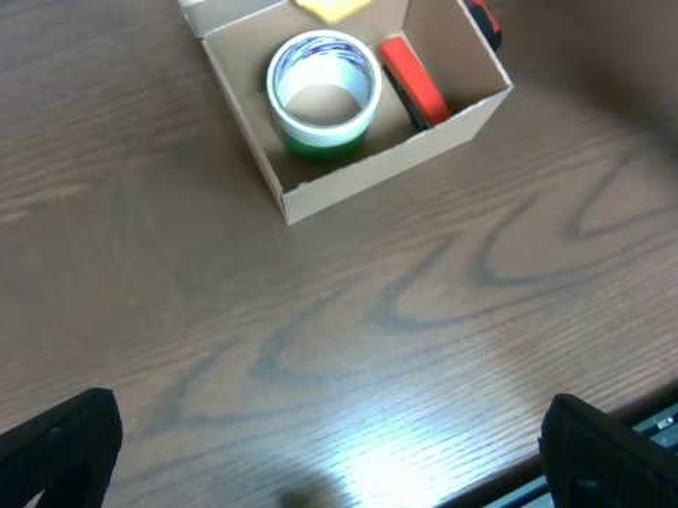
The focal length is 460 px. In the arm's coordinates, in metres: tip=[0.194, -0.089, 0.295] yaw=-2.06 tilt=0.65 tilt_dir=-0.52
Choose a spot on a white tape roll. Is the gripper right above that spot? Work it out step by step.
White tape roll: pixel (322, 57)
Spot straight below the gripper: (316, 360)
Offset right in the picture ≈ 0.001 m
Offset up in the picture ≈ 0.253 m
Picture right, in the arm's axes = (cos(yaw), sin(yaw)) = (cos(-2.06), sin(-2.06)) = (-0.470, -0.883)
Picture up, in the arm's axes = (-sin(yaw), cos(yaw)) = (0.883, -0.470)
Move = offset right × picture right + offset up × picture up = 0.001 × (-0.470, -0.883) + 0.253 × (0.883, -0.470) = (0.223, -0.120) m
New position = tip + move = (0.194, -0.089) + (0.223, -0.120) = (0.417, -0.209) m
Distance to move = √(0.223² + (-0.120)²) = 0.253 m
Lined up (within 0.02 m)? 0.253 ≥ 0.02, so no
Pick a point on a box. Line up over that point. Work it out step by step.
Box: pixel (242, 27)
Spot straight below the gripper: (316, 360)
Offset right in the picture ≈ -0.061 m
Offset up in the picture ≈ 0.250 m
Picture right, in the arm's axes = (cos(yaw), sin(yaw)) = (cos(-2.06), sin(-2.06)) = (-0.470, -0.883)
Picture up, in the arm's axes = (-sin(yaw), cos(yaw)) = (0.883, -0.470)
Move = offset right × picture right + offset up × picture up = -0.061 × (-0.470, -0.883) + 0.250 × (0.883, -0.470) = (0.249, -0.064) m
New position = tip + move = (0.194, -0.089) + (0.249, -0.064) = (0.443, -0.153) m
Distance to move = √(0.249² + (-0.064)²) = 0.257 m
Lined up to begin with (within 0.02 m)? 0.257 ≥ 0.02, so no
